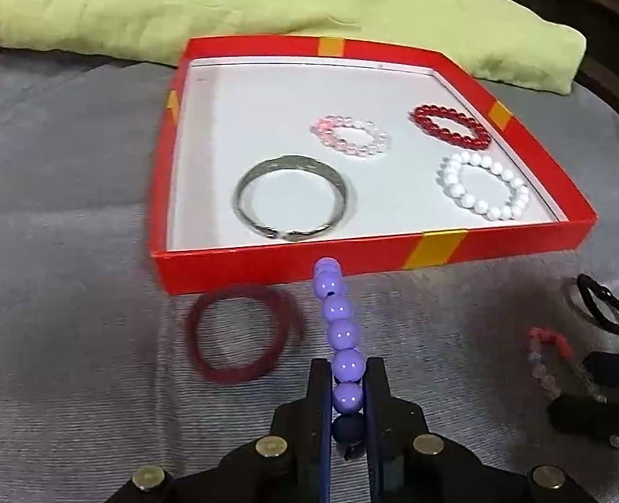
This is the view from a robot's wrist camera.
In camera coordinates, the spot at pixel (442, 249) has a depth of 19.3 cm.
The spot at pixel (346, 259) appears at a camera distance of 18.4 cm.
The distance separating the spot at pixel (46, 395) and the spot at pixel (442, 249) is roughly 20.2 cm.
From the viewpoint of this photo, the spot at pixel (522, 201) is 23.5 cm away.
